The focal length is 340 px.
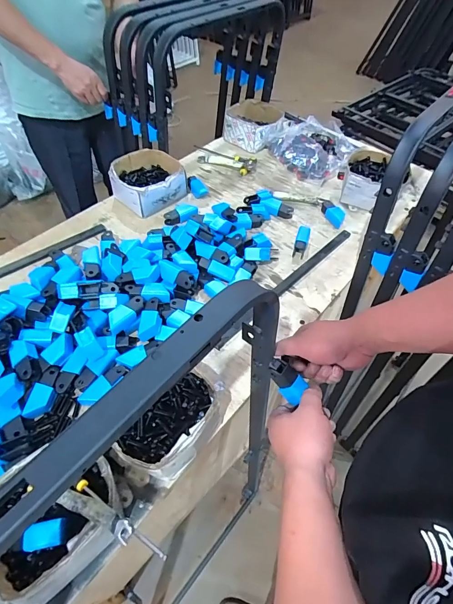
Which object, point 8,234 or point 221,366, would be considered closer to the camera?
point 221,366

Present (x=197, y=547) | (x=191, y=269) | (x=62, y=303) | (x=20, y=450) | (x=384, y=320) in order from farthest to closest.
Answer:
1. (x=197, y=547)
2. (x=191, y=269)
3. (x=62, y=303)
4. (x=20, y=450)
5. (x=384, y=320)

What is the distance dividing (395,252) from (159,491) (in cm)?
57.1

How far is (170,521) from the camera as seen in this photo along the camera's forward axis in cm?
87.8

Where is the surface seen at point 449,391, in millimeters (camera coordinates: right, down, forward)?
(196, 79, 303)

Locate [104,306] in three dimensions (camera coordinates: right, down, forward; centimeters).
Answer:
(-22.6, 0.9, 63.9)

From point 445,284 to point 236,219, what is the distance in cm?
51.9

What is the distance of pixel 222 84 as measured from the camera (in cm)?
140.0

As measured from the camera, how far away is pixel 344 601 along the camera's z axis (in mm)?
275

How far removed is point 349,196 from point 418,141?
1.150 ft

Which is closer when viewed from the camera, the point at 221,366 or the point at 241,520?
the point at 221,366

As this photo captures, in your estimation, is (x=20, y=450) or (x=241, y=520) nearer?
(x=20, y=450)

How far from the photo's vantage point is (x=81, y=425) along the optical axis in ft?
0.80

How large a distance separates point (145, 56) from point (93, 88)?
8.16 inches

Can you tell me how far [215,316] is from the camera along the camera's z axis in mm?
310

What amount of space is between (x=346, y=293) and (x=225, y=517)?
84.5 centimetres

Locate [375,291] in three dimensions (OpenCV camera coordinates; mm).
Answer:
(315, -23, 726)

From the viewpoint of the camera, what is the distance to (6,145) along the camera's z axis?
6.744 ft

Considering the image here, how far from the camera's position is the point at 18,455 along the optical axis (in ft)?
1.67

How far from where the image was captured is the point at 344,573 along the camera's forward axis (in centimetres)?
29.3

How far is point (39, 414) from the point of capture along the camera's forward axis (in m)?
0.56

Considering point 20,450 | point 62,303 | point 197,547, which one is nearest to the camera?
point 20,450

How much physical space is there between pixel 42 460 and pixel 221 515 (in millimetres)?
1080
